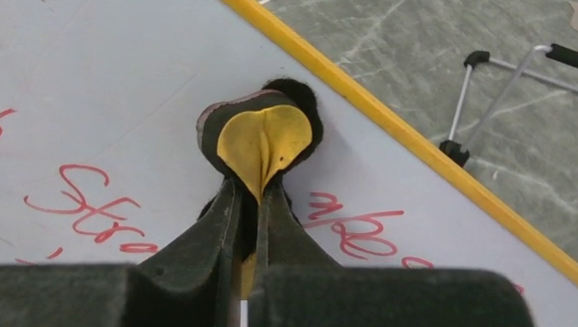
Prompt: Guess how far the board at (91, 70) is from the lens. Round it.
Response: Roughly 15 centimeters

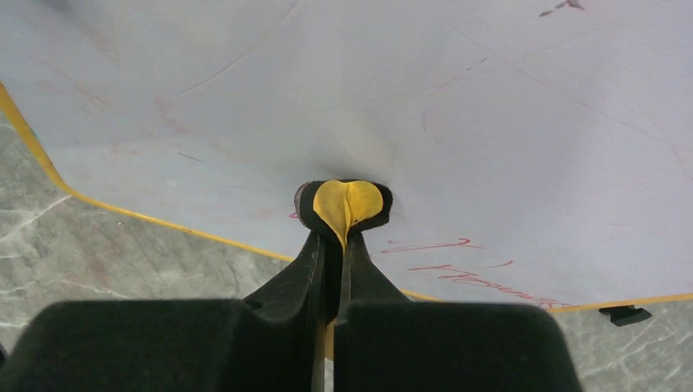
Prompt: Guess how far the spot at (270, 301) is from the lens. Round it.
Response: Roughly 7 centimeters

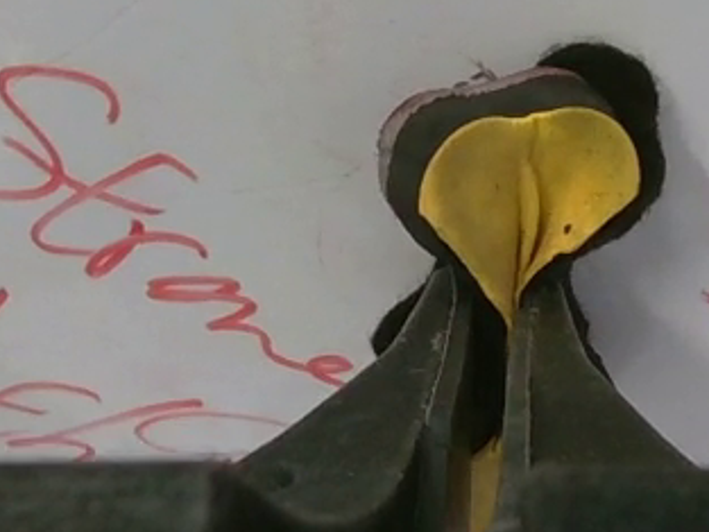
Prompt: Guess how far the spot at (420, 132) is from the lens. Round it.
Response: Roughly 13 centimeters

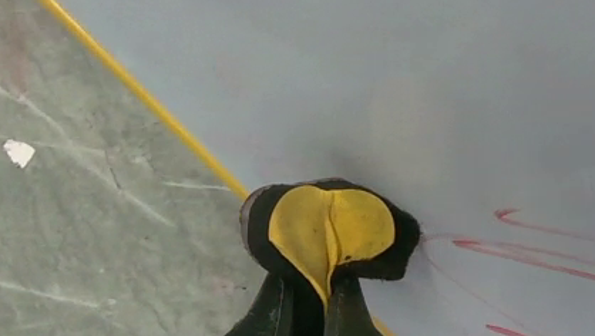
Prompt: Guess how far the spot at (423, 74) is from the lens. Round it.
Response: Roughly 20 centimeters

